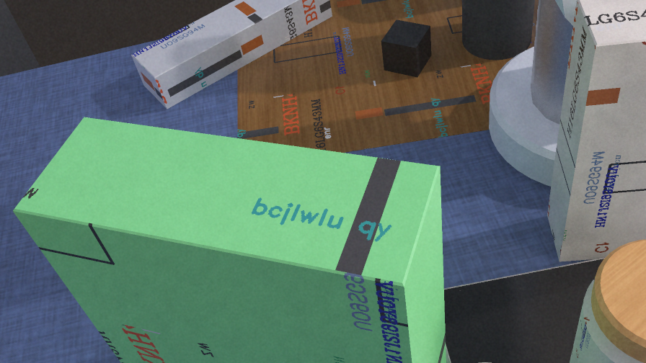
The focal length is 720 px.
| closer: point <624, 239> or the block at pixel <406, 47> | point <624, 239> |
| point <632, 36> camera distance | 13.6 in |
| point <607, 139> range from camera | 15.4 in |
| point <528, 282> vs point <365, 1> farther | point <365, 1> |
